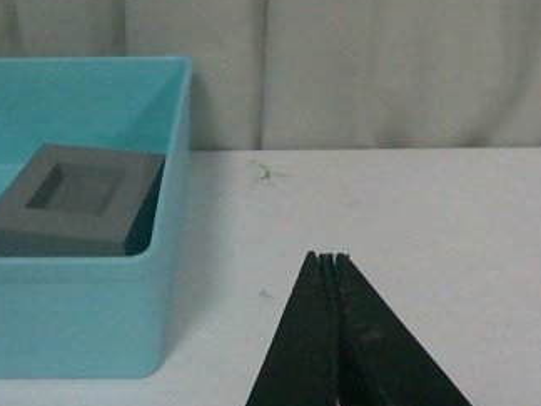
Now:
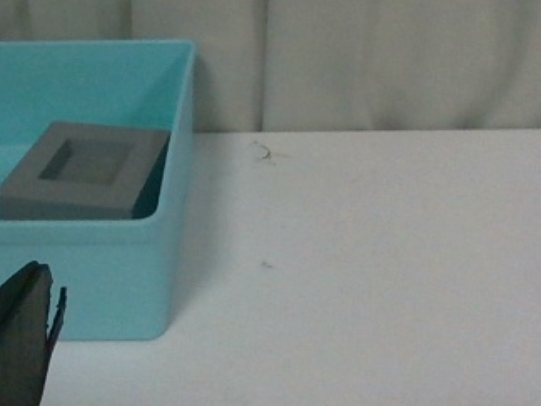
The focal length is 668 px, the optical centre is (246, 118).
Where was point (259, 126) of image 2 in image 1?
[258, 144]
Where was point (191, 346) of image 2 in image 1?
[186, 384]
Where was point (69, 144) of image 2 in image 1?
[59, 169]
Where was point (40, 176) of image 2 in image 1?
[28, 205]
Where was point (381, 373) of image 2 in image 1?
out of view
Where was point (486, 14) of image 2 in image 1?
[493, 29]
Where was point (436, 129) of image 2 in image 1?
[441, 146]
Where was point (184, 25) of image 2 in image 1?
[180, 41]
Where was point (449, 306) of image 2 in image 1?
[457, 339]
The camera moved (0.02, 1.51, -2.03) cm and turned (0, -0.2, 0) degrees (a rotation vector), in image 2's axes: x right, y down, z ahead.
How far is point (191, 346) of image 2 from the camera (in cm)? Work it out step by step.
Same point in image 1: (186, 384)
Lens distortion: small
Corrected for the turn = (186, 384) rotated by (0, 0.2, 0) degrees = (188, 384)
Shift in y = 384 − 346 = 38 px
Pixels from centre = 384 − 118 = 266 px
Depth = (focal length × move down − pixels from centre × move ahead) / shift = (668 × 1.51 − 266 × (-2.03)) / 38 = (1008.68 − (-539.98)) / 38 = 1548.66 / 38 = 40.8 cm
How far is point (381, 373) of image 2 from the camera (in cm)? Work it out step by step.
Same point in image 1: out of view, so can't triangulate
Depth ≈ 39.4 cm
